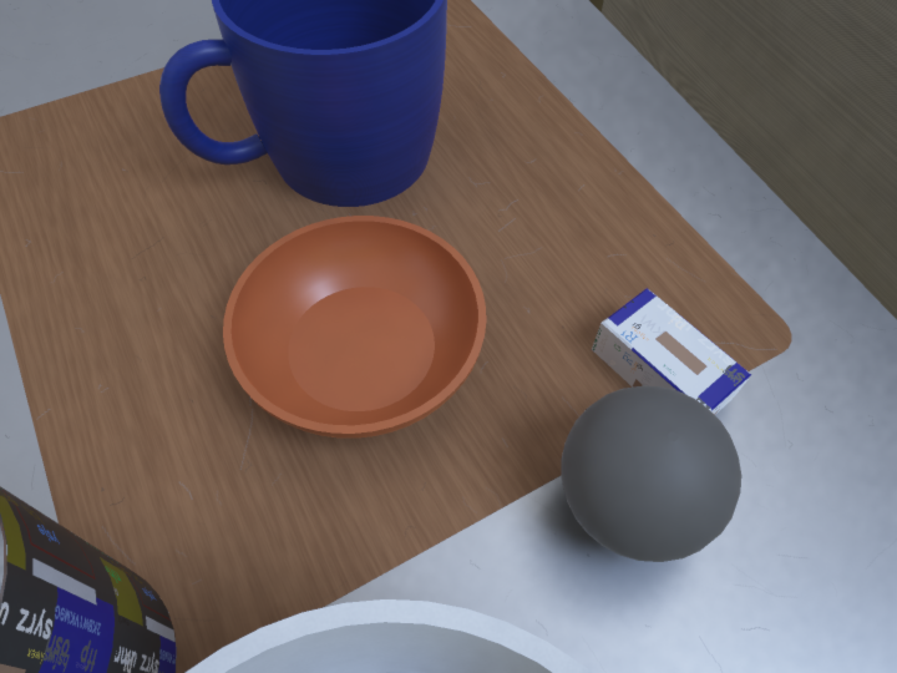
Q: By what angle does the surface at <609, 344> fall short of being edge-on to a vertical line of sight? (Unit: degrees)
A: About 0°.
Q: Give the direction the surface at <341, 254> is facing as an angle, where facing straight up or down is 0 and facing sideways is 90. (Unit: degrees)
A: About 50°.
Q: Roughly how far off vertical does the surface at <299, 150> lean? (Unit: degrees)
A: About 5°.
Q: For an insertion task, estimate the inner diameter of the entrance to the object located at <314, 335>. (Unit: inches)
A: About 3.7 inches.
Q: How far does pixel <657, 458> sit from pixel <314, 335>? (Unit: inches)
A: About 5.7 inches.
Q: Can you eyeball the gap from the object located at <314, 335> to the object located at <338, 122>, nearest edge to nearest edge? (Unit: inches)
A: About 1.0 inches.
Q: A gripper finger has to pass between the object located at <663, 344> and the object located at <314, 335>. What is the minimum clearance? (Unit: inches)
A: About 1.8 inches.
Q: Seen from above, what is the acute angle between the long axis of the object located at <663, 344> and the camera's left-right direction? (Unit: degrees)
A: About 50°.
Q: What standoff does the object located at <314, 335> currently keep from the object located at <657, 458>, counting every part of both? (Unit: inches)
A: About 1.6 inches.
